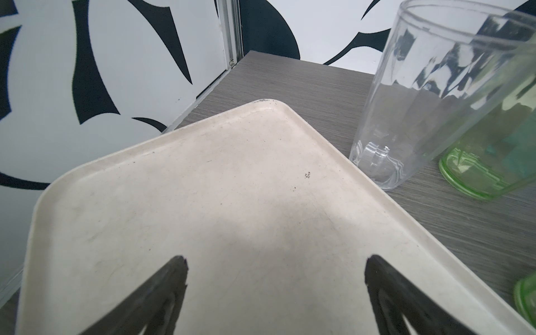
The tall translucent green plastic tumbler at [483, 171] lies roughly 23 centimetres from the fingertips.
Measured at the fingertips, my distance to the beige tray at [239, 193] is 10 centimetres.
